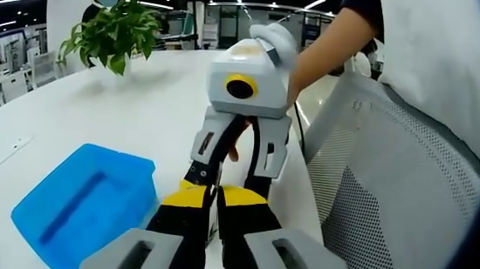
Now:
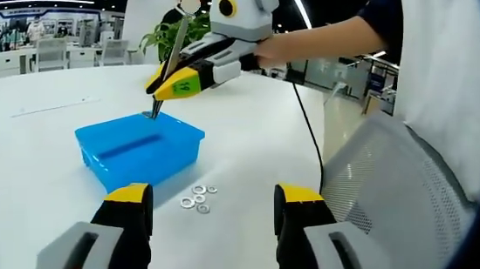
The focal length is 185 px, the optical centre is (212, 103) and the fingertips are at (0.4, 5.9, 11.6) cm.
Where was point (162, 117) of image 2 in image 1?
[97, 152]
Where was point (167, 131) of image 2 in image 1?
[109, 169]
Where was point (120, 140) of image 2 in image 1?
[62, 199]
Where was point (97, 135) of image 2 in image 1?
[35, 207]
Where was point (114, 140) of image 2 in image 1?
[55, 204]
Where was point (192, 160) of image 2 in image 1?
[152, 203]
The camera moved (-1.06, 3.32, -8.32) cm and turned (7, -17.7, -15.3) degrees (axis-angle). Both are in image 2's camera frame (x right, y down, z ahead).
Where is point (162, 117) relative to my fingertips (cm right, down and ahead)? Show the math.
Match in image 1: (97, 152)
Lens distortion: noticeable, but triangulation still works here
With the camera's turn undone = (97, 152) rotated by (-7, 17.7, 15.3) degrees = (153, 146)
Disparity in y = 146 − 117 = 29 px
Pixels from centre = 146 − 103 = 43 px
Depth = (focal length × move down − pixels from centre × move ahead) / disparity = (185 × 3.32 − 43 × (-8.32)) / 29 = (614.2 − (-357.76)) / 29 = 971.96 / 29 = 33.5 cm
Right of the camera ≈ -9.2 cm
Down from the camera ≈ 2.6 cm
From the fingertips = (right, down, depth) − fingertips = (-9.2, 2.6, 33.5) − (0.4, 5.9, 11.6) = (-9.6, -3.3, 21.9) cm
Would closing now pinch that exact spot? no
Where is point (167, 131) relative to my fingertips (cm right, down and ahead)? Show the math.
Match in image 1: (109, 169)
Lens distortion: too large to triangulate
Estimated depth ≈ 32.6 cm
Right of the camera ≈ -8.2 cm
Down from the camera ≈ 5.1 cm
From the fingertips = (right, down, depth) − fingertips = (-8.2, 5.1, 32.6) − (0.4, 5.9, 11.6) = (-8.6, -0.8, 21.0) cm
Would closing now pinch that exact spot? no
